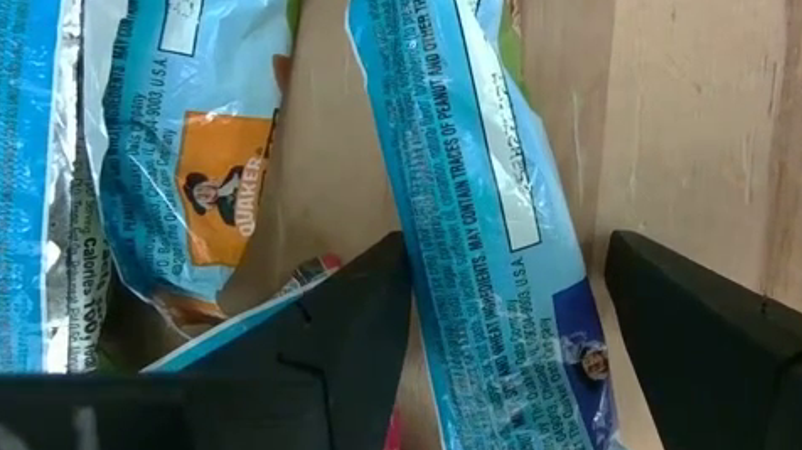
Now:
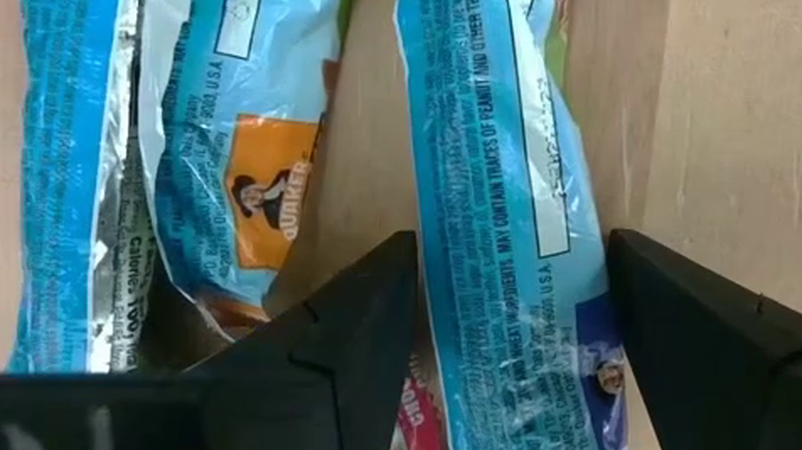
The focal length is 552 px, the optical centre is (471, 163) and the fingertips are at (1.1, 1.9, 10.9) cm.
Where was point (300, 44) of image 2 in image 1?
[249, 40]
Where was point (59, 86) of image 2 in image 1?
[2, 88]
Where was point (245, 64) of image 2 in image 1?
[190, 61]
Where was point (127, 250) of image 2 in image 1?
[80, 251]
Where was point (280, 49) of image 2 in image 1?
[227, 45]
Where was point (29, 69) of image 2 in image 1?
out of view
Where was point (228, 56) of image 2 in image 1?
[172, 53]
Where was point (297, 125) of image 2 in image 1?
[249, 121]
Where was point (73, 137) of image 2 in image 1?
[19, 139]
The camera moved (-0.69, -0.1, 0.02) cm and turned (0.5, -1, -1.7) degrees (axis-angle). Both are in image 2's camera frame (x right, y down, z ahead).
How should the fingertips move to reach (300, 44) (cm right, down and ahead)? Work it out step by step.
Same point in image 1: (249, 40)
Lens distortion: small
Without the rotation = (249, 40) rotated by (-0.5, 1, 1.7) degrees = (264, 40)
Disparity in x = 264 − 300 = -36 px
Pixels from centre = 264 − 471 = -207 px
Depth = (focal length × move right − pixels from centre × move ahead) ÷ disparity = (552 × (-0.69) − (-207) × 0.02) ÷ (-36) = (-380.88 − (-4.14)) ÷ (-36) = -376.74 ÷ (-36) = 10.5 cm
Right of the camera = (x − centre x) × depth ÷ focal length = (300 − 471) × 10.5 ÷ 552 = -3.3 cm
Down from the camera = (y − centre y) × depth ÷ focal length = (44 − 163) × 10.5 ÷ 552 = -2.3 cm
Offset = (right, down, depth) − fingertips = (-3.3, -2.3, 10.5) − (1.1, 1.9, 10.9) = (-4.4, -4.2, -0.4) cm
Between the fingers? no
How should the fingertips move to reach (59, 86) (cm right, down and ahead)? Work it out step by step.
Same point in image 1: (2, 88)
Lens distortion: small
Without the rotation = (2, 88) rotated by (-0.5, 1, 1.7) degrees = (21, 80)
Disparity in x = 21 − 59 = -38 px
Pixels from centre = 21 − 471 = -450 px
Depth = (focal length × move right − pixels from centre × move ahead) ÷ disparity = (552 × (-0.69) − (-450) × 0.02) ÷ (-38) = (-380.88 − (-9)) ÷ (-38) = -371.88 ÷ (-38) = 9.8 cm
Right of the camera = (x − centre x) × depth ÷ focal length = (59 − 471) × 9.8 ÷ 552 = -7.3 cm
Down from the camera = (y − centre y) × depth ÷ focal length = (86 − 163) × 9.8 ÷ 552 = -1.4 cm
Offset = (right, down, depth) − fingertips = (-7.3, -1.4, 9.8) − (1.1, 1.9, 10.9) = (-8.4, -3.3, -1.1) cm
Between the fingers? no
